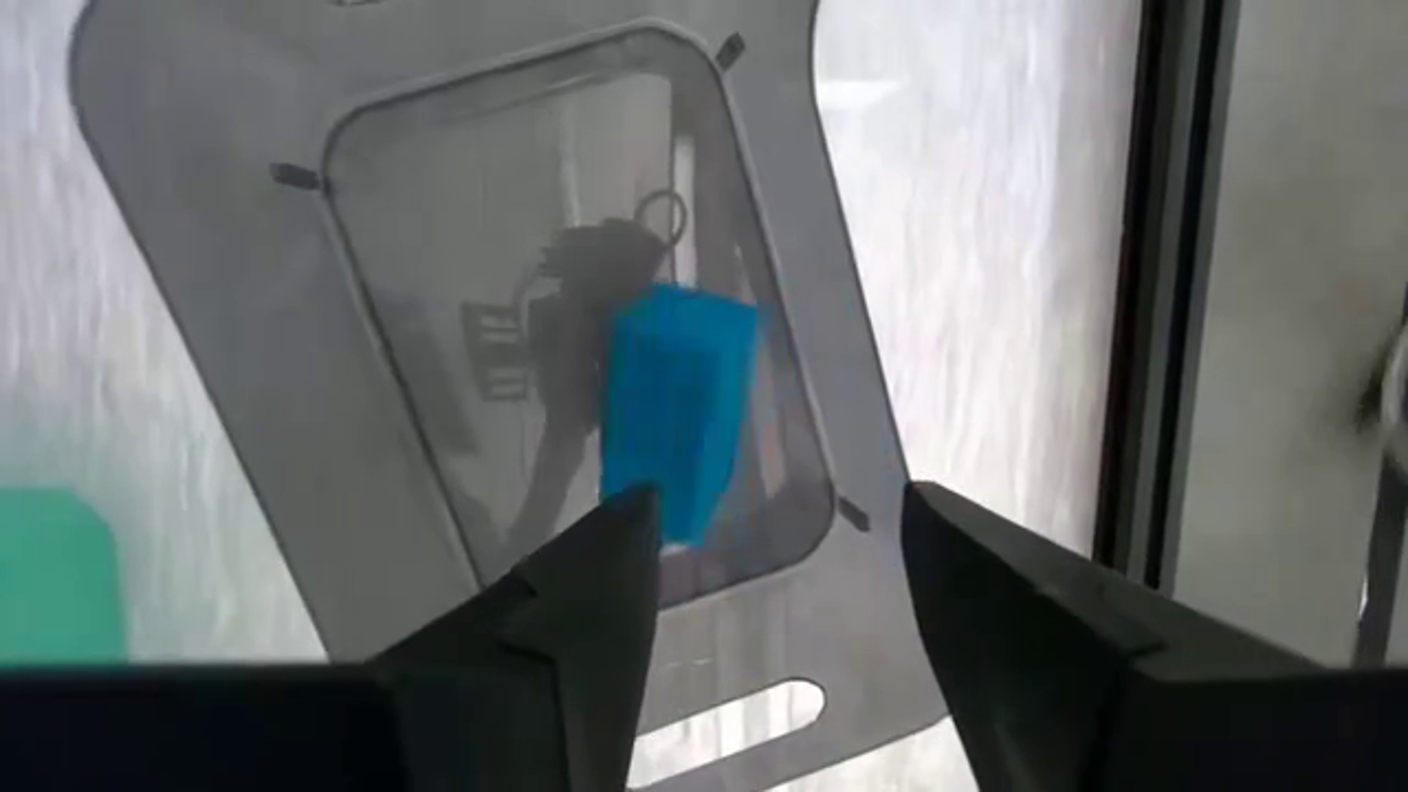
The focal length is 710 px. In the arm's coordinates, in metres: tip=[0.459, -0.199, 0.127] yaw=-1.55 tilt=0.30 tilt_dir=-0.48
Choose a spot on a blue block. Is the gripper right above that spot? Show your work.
Blue block: at (669, 408)
Where the gripper would land: (690, 428)
Error right in the image ≈ -0.006 m
Error up in the image ≈ 0.005 m
Image right, in the arm's axes = (cos(yaw), sin(yaw)) = (cos(-1.55), sin(-1.55)) = (0.021, -1.000)
Image up, in the arm's axes = (-sin(yaw), cos(yaw)) = (1.000, 0.021)
Move = error right × image right + error up × image up = -0.006 × (0.021, -1.000) + 0.005 × (1.000, 0.021) = (0.005, 0.006) m
Target = tip + move = (0.459, -0.199) + (0.005, 0.006) = (0.464, -0.193) m
Distance to move = √(0.005² + 0.006²) = 0.008 m
Lined up (within 0.02 m)? 0.008 < 0.02, so yes
